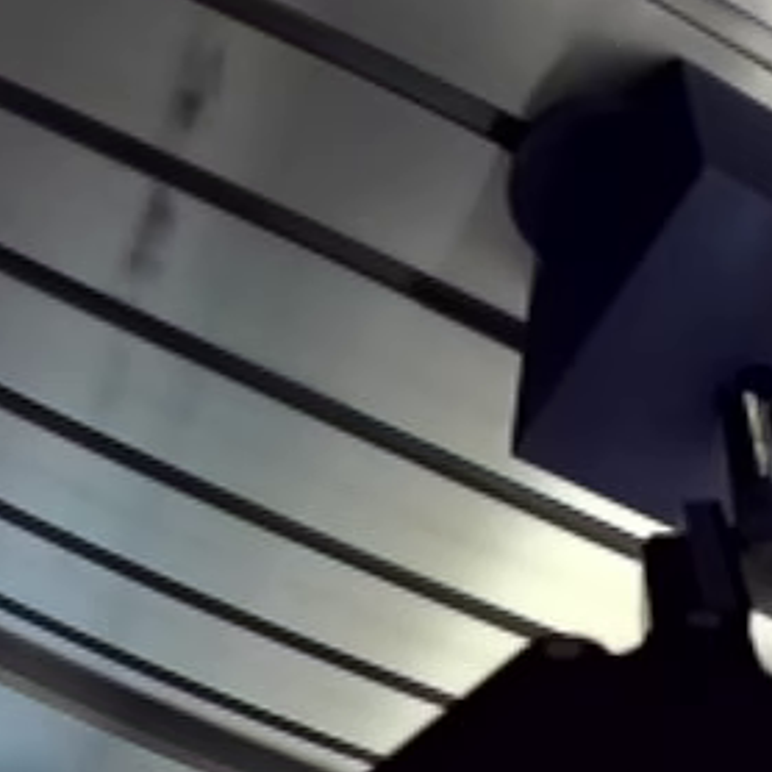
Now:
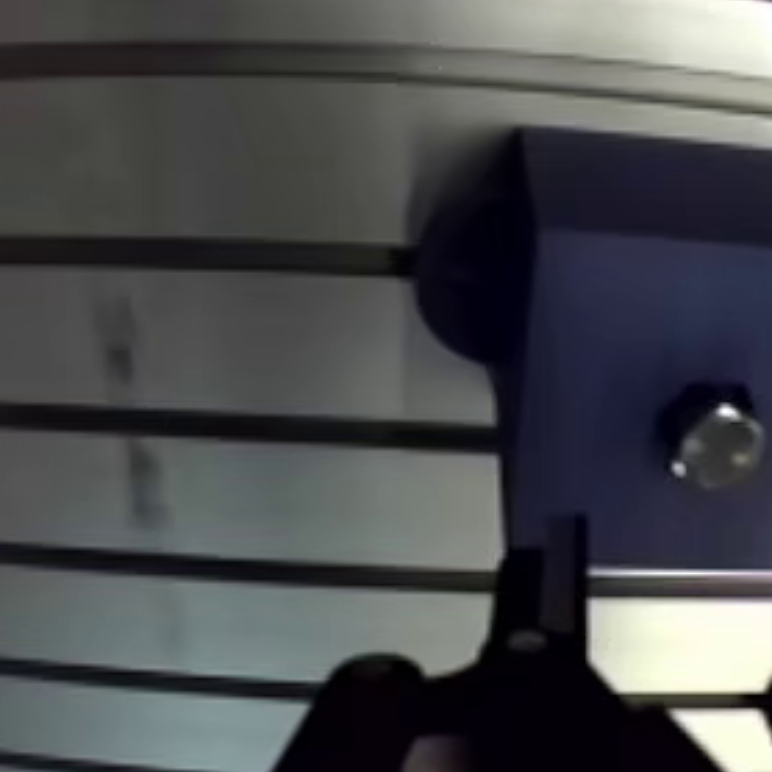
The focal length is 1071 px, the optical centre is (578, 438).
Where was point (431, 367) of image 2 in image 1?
[483, 237]
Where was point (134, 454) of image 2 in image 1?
[157, 200]
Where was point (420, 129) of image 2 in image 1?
[586, 19]
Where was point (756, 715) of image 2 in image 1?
hidden
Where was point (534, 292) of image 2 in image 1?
[668, 220]
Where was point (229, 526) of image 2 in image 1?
[214, 307]
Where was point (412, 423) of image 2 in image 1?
[436, 281]
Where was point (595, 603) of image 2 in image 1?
[523, 518]
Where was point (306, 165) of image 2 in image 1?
[463, 0]
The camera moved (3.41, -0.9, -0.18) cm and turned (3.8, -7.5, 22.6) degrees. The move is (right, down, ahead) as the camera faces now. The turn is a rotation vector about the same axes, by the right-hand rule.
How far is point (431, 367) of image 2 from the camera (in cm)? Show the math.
Match in image 1: (483, 237)
Lens distortion: small
Corrected for the turn = (483, 237) rotated by (-3.8, 7.5, -22.6) degrees = (565, 333)
Parallax in x = 565 - 431 = 134 px
Pixels from centre = 565 - 578 = -13 px
Depth = (focal length × move right - pixels from centre × move ahead) / parallax = (1071 × 3.41 - (-13) × (-0.18)) / 134 = (3652.11 - 2.34) / 134 = 3649.77 / 134 = 27.2 cm
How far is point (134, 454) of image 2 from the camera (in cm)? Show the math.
Match in image 1: (157, 200)
Lens distortion: too large to triangulate
Estimated depth ≈ 28.0 cm
